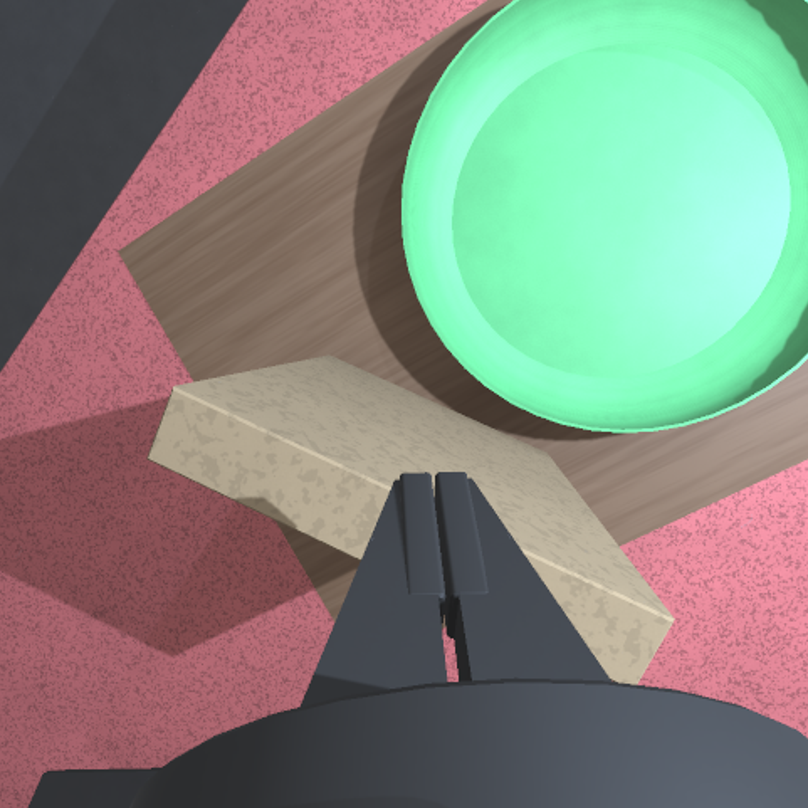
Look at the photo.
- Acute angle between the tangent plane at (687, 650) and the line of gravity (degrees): 90
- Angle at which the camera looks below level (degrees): 80
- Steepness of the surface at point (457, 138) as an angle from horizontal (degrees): 28
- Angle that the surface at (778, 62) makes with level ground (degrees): 34
